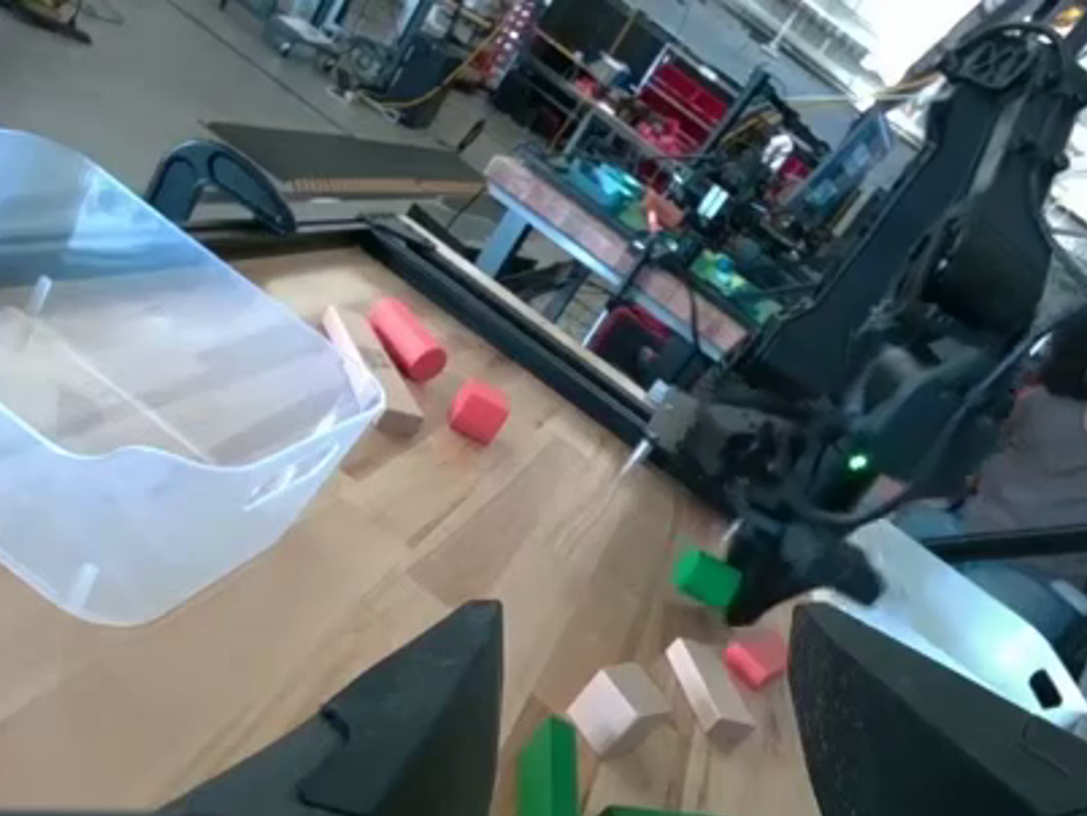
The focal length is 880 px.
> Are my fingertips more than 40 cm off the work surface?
no
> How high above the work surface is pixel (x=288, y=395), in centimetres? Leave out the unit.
5
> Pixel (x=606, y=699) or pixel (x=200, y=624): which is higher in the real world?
pixel (x=606, y=699)
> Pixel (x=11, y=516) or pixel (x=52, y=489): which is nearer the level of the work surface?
pixel (x=11, y=516)
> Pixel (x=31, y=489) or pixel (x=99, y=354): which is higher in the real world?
pixel (x=31, y=489)
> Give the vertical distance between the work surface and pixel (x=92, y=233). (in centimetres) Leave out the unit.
5
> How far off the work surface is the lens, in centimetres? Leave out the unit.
24
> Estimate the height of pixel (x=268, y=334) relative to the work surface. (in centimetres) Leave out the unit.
7
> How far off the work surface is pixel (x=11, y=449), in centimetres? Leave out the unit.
5
